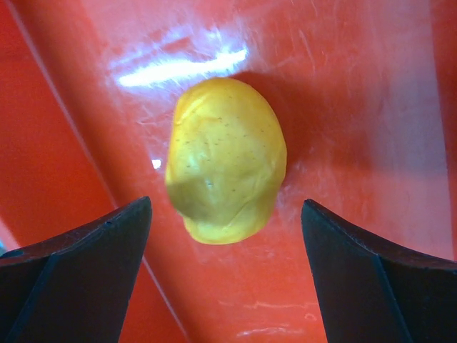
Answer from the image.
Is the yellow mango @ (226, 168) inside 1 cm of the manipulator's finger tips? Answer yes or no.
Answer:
no
